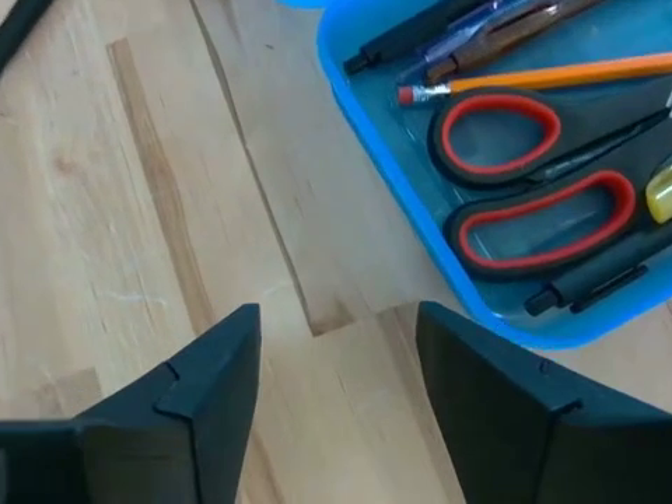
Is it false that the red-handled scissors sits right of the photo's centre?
No.
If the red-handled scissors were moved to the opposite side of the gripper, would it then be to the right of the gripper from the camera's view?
No.
